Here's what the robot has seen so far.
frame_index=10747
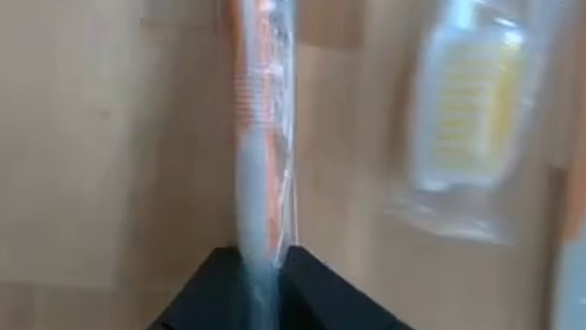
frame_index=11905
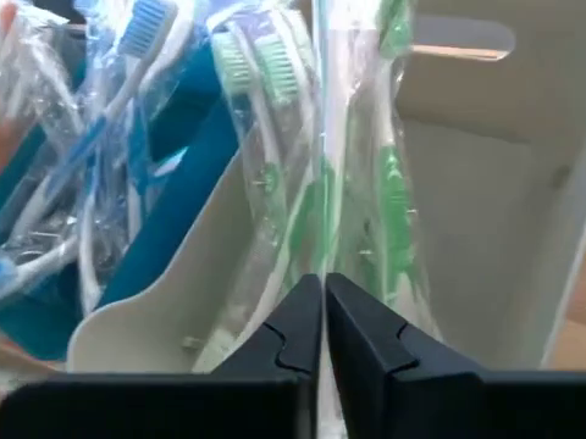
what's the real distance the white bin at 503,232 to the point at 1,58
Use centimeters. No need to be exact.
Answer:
32
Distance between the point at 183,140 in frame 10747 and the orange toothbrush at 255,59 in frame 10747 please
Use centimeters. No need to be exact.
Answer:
2
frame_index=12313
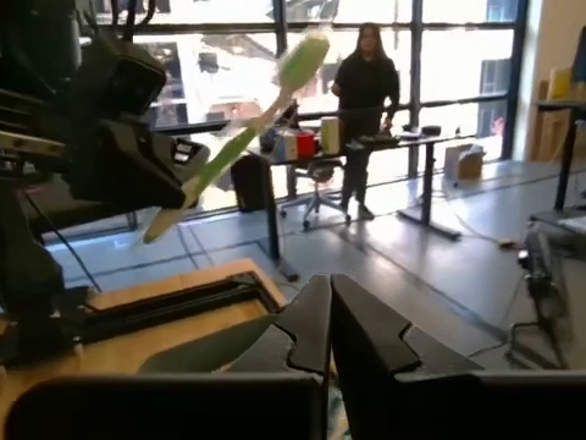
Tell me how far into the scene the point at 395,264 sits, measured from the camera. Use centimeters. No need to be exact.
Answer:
272
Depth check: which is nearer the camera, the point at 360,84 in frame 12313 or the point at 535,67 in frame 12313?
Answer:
point at 360,84 in frame 12313
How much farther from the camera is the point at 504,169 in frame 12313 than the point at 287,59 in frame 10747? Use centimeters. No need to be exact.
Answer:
472
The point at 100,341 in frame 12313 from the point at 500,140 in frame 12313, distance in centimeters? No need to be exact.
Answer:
555
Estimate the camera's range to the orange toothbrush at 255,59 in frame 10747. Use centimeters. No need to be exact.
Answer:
10
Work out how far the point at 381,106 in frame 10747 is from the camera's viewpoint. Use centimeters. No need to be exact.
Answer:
11
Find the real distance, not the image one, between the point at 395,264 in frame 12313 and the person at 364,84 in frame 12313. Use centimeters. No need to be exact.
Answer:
131
